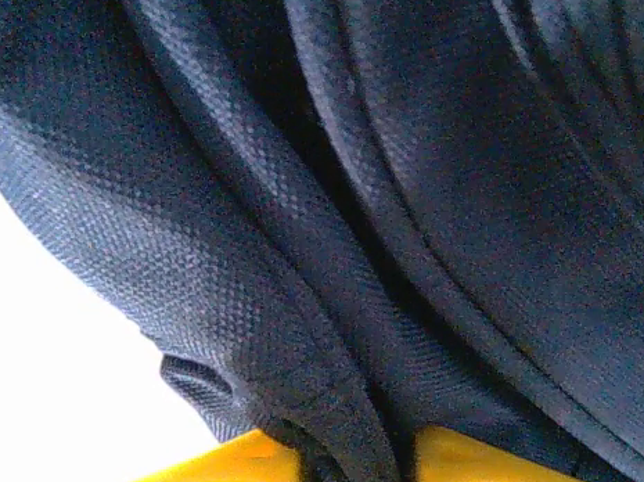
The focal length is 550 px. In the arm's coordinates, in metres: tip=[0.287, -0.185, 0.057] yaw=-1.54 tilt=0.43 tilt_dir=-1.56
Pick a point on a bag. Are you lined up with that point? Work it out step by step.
Bag: at (407, 172)
Where the gripper would land: (361, 451)
Offset right in the image ≈ 0.006 m
Offset up in the image ≈ 0.050 m
Image right, in the arm's axes = (cos(yaw), sin(yaw)) = (cos(-1.54), sin(-1.54)) = (0.031, -1.000)
Image up, in the arm's axes = (-sin(yaw), cos(yaw)) = (1.000, 0.031)
Move = offset right · image right + offset up · image up = 0.006 · (0.031, -1.000) + 0.050 · (1.000, 0.031) = (0.050, -0.004) m
New position = tip + move = (0.287, -0.185) + (0.050, -0.004) = (0.337, -0.189) m
Distance to move = √(0.050² + (-0.004)²) = 0.050 m
Lined up (within 0.02 m)? 0.050 ≥ 0.02, so no
